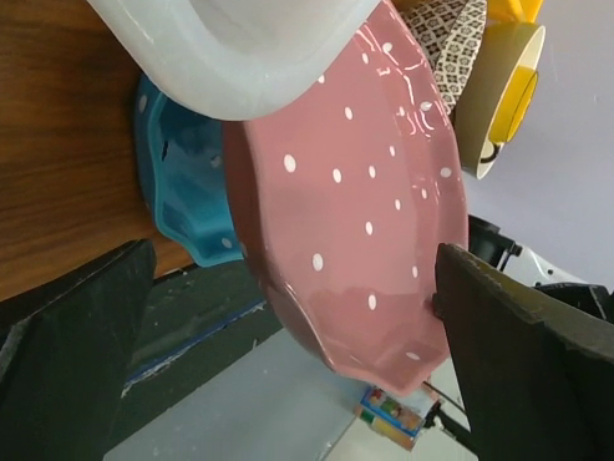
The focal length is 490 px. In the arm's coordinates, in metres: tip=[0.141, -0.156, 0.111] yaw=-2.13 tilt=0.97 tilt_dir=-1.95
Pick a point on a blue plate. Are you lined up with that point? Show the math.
Blue plate: at (179, 142)
Spot straight below the gripper: (79, 128)
Offset right in the image ≈ 0.041 m
Offset up in the image ≈ -0.029 m
Image right, in the arm's axes = (cos(yaw), sin(yaw)) = (cos(-2.13), sin(-2.13)) = (-0.531, -0.848)
Image up, in the arm's axes = (-sin(yaw), cos(yaw)) = (0.848, -0.531)
Move = offset right × image right + offset up × image up = 0.041 × (-0.531, -0.848) + (-0.029) × (0.848, -0.531) = (-0.046, -0.019) m
Target = tip + move = (0.141, -0.156) + (-0.046, -0.019) = (0.095, -0.175) m
Distance to move = √((-0.046)² + (-0.019)²) = 0.050 m
Lined up (within 0.02 m)? 0.050 ≥ 0.02, so no
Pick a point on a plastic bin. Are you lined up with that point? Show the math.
Plastic bin: at (232, 34)
Spot straight below the gripper: (79, 128)
Offset right in the image ≈ -0.007 m, after correcting for the viewing angle (in raw pixels, the point is right of the landing spot)
Offset up in the image ≈ 0.069 m
Image right, in the arm's axes = (cos(yaw), sin(yaw)) = (cos(-2.13), sin(-2.13)) = (-0.531, -0.848)
Image up, in the arm's axes = (-sin(yaw), cos(yaw)) = (0.848, -0.531)
Move = offset right × image right + offset up × image up = -0.007 × (-0.531, -0.848) + 0.069 × (0.848, -0.531) = (0.062, -0.031) m
Target = tip + move = (0.141, -0.156) + (0.062, -0.031) = (0.203, -0.187) m
Distance to move = √(0.062² + (-0.031)²) = 0.069 m
Lined up (within 0.02 m)? 0.069 ≥ 0.02, so no
